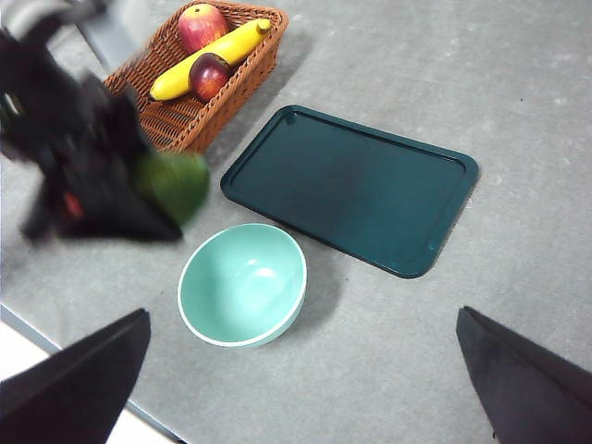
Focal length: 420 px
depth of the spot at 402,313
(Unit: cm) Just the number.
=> 38.6
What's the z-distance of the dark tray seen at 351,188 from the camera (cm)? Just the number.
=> 47.0
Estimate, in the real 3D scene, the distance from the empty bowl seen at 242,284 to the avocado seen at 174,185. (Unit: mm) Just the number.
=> 161
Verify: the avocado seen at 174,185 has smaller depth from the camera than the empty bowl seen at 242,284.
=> yes
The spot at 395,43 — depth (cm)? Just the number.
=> 59.6
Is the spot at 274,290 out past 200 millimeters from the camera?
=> yes
